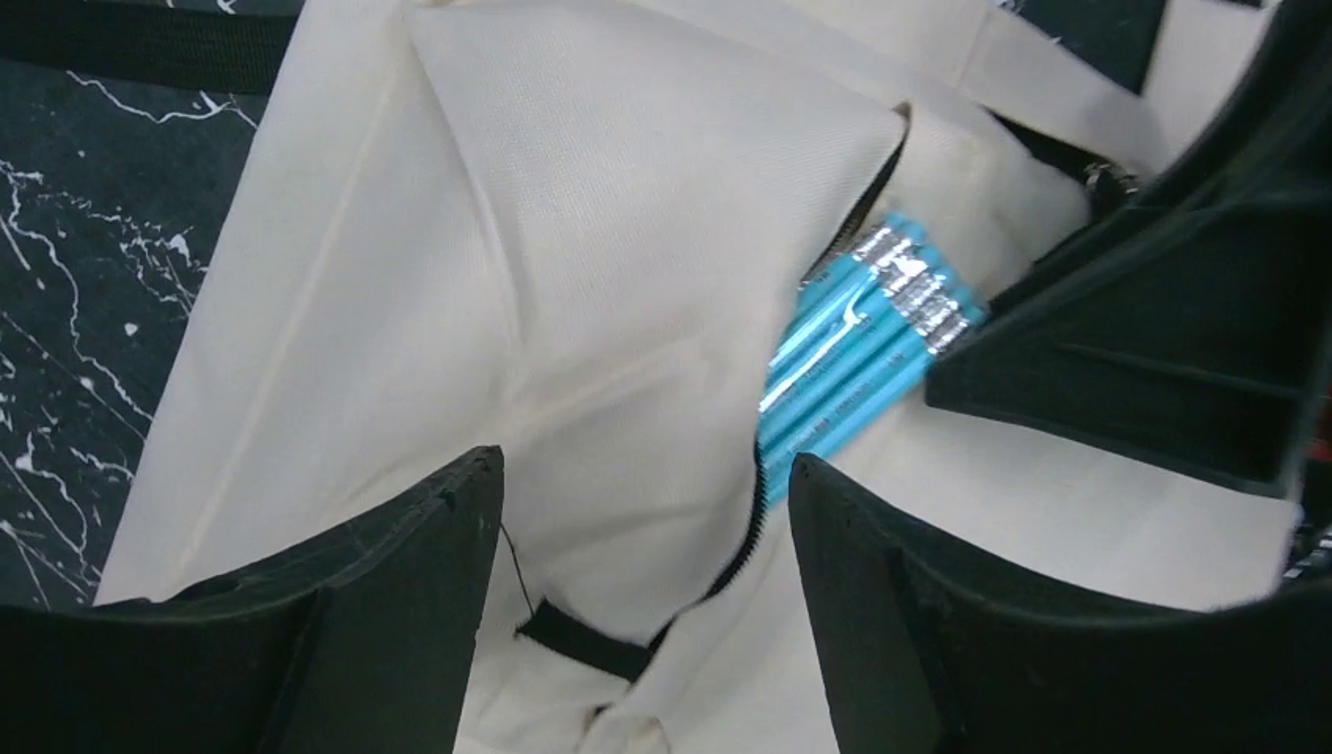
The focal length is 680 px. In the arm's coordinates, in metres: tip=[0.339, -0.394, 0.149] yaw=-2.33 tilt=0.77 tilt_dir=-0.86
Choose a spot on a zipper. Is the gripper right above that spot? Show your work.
Zipper: pixel (757, 511)
Where the gripper would land: (636, 445)
Gap right in the image ≈ 0.032 m
Gap up in the image ≈ -0.019 m
Image right, in the arm's axes = (cos(yaw), sin(yaw)) = (cos(-2.33), sin(-2.33)) = (-0.688, -0.725)
Image up, in the arm's axes = (-sin(yaw), cos(yaw)) = (0.725, -0.688)
Move = gap right × image right + gap up × image up = 0.032 × (-0.688, -0.725) + (-0.019) × (0.725, -0.688) = (-0.036, -0.010) m
Target = tip + move = (0.339, -0.394) + (-0.036, -0.010) = (0.303, -0.404) m
Length of the move = √((-0.036)² + (-0.010)²) = 0.037 m
Lined up (within 0.02 m)? 0.037 ≥ 0.02, so no
